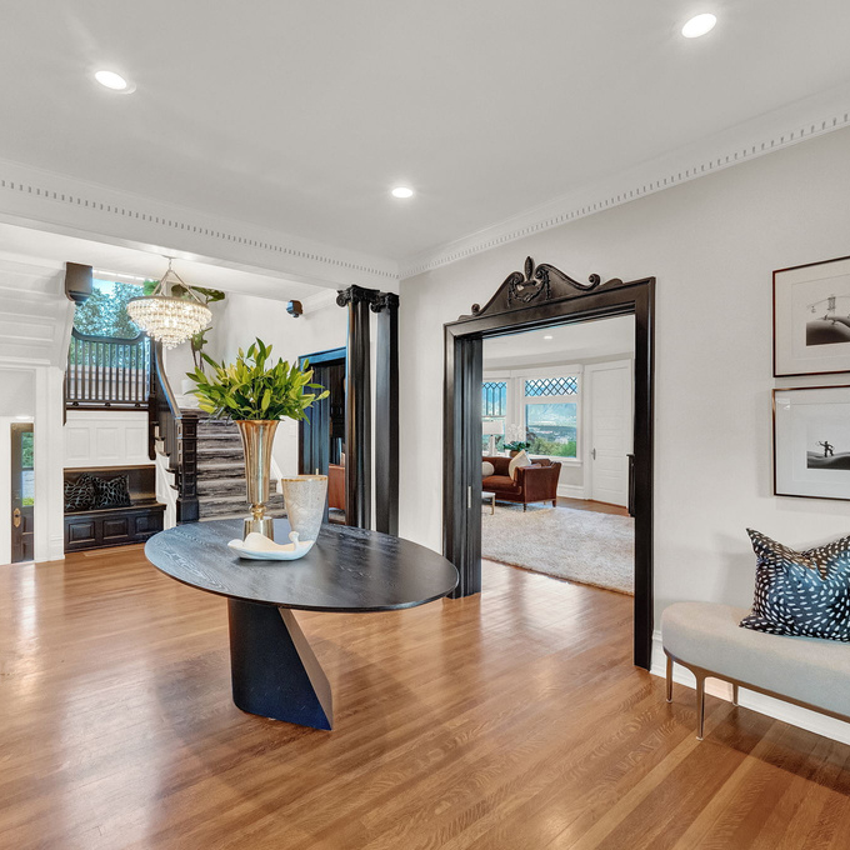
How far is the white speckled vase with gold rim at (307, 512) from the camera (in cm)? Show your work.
Endpoints: (304, 474), (304, 541)
Actual span ≈ 29.3 cm
Span in pixels = 541 - 474 = 67 px
Focal length ≈ 550 px
Depth = focal length * actual span / span in pixels = 550 * 29.3 / 67 = 240.5 cm
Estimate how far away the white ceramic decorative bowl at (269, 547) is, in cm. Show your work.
Endpoints: (227, 546), (314, 544)
Actual span ≈ 36.2 cm
Span in pixels = sqrt((314 - 227)^2 + (546 - 544)^2) = 87 px
Depth = focal length * actual span / span in pixels = 550 * 36.2 / 87 = 228.9 cm
